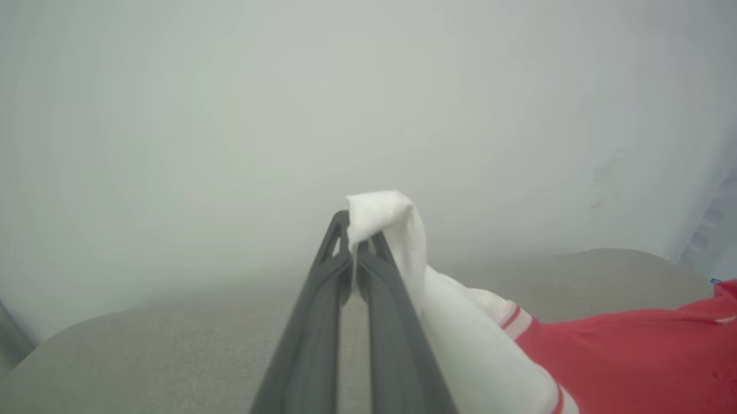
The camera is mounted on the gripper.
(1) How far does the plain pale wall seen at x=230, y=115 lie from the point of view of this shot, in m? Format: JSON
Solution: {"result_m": 0.507}
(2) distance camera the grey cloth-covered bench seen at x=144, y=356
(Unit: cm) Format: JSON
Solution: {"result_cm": 32.6}
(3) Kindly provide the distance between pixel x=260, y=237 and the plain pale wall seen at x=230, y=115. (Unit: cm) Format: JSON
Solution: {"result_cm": 25.7}
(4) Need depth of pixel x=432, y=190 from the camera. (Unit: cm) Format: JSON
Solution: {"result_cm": 62.8}
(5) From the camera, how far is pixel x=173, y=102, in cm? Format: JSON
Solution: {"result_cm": 48.5}
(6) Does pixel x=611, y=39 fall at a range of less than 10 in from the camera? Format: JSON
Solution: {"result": false}
